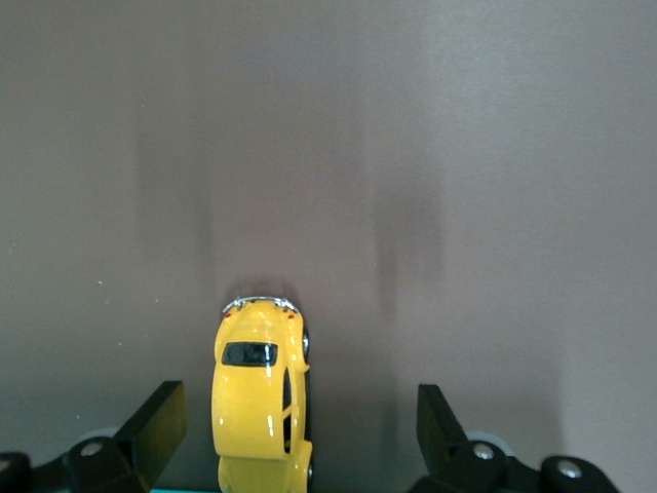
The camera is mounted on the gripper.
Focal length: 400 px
Q: Quick sanity check: is the yellow beetle car closer than 3 in to the end effector tips? Answer in JSON.
A: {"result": true}
